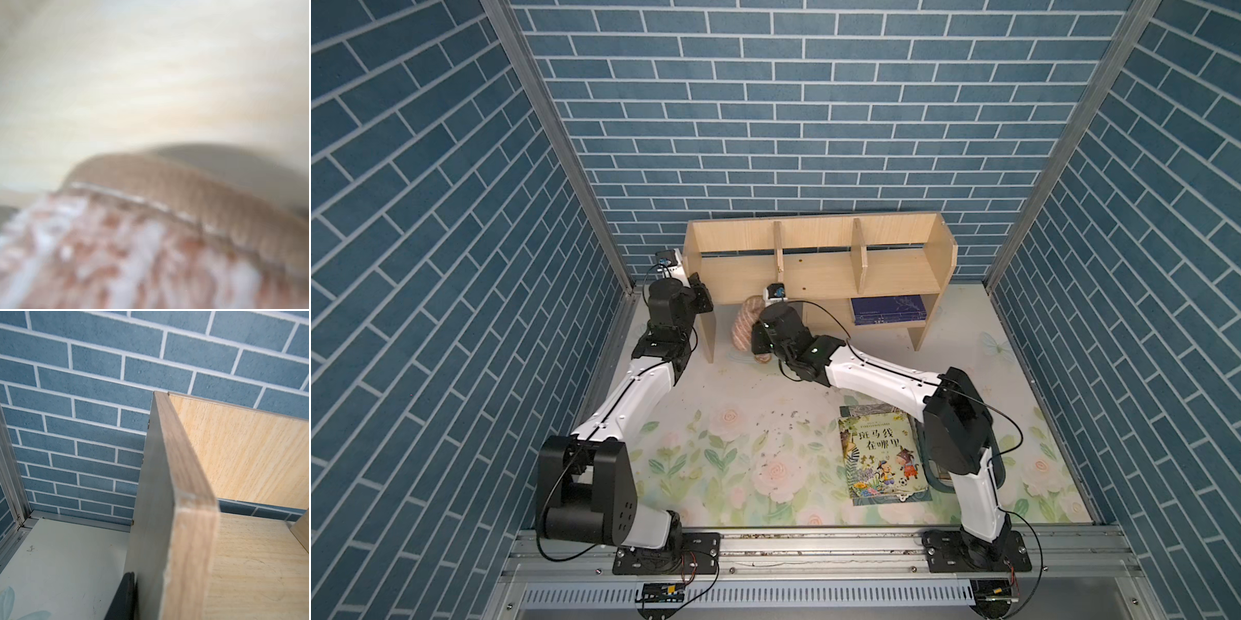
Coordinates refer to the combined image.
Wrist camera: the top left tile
How far back is pixel column 116, row 80 relative to pixel column 261, row 100, as seen by the camera? (Unit: cm) Roughly is fine. Leave out the unit.
3

Distance of the bookshelf at column 214, row 70 from camera < 5 cm? Return a boolean.
False

Estimate the distance from the camera to pixel column 186, row 101. (Unit: cm) Roughly is fine. Leave out the unit.
8

Pixel column 32, row 43 and pixel column 32, row 118: which of them is farther from the lens?
pixel column 32, row 43

Checking: how far is pixel column 143, row 144 from my camera right now? (Unit: cm) Roughly is fine. Leave out the unit.
8

How far is pixel column 191, row 137 from me, looking through this camera? (Unit: cm) Roughly is fine. Leave out the unit.
7

